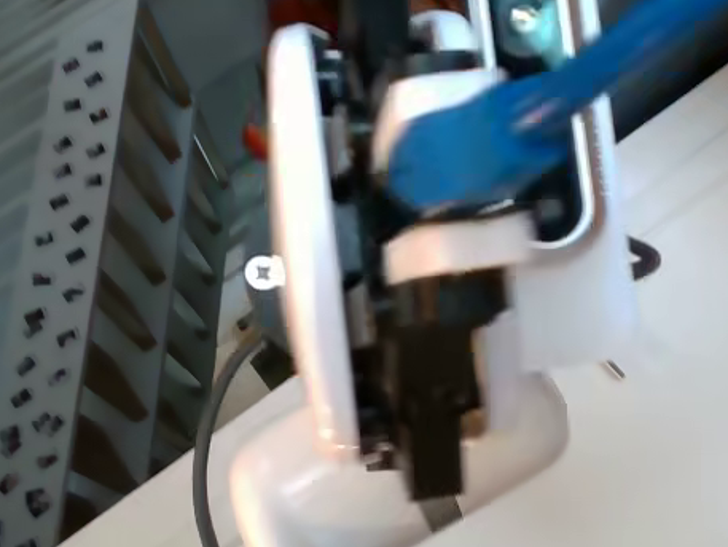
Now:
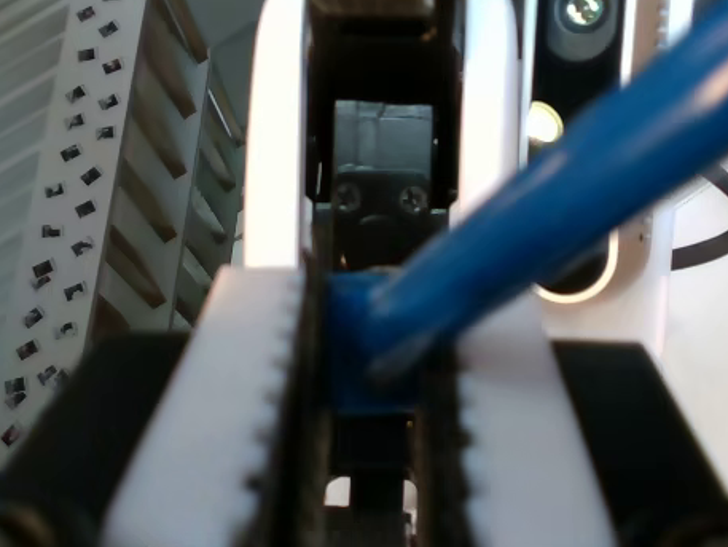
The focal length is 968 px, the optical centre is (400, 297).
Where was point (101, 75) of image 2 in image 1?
[87, 125]
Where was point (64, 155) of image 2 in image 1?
[53, 203]
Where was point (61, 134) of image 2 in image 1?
[49, 184]
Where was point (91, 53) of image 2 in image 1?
[77, 103]
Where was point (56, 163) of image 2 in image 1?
[45, 212]
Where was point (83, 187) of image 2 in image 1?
[73, 234]
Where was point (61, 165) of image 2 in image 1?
[50, 213]
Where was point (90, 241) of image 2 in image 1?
[80, 287]
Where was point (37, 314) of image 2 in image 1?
[30, 362]
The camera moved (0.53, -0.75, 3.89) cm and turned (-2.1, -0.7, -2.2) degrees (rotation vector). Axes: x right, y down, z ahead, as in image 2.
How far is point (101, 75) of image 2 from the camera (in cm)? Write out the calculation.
Match in image 1: (87, 125)
Lens distortion: small
Without the rotation = (87, 125) rotated by (2.1, 0.7, 2.2) degrees = (105, 77)
Shift in x = 105 − 101 = 4 px, too small to triangulate
Depth ≈ 325.8 cm
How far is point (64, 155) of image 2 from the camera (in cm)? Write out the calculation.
Match in image 1: (53, 203)
Lens distortion: small
Without the rotation = (53, 203) rotated by (2.1, 0.7, 2.2) degrees = (69, 154)
Shift in x = 69 − 64 = 5 px, too small to triangulate
Depth ≈ 317.2 cm
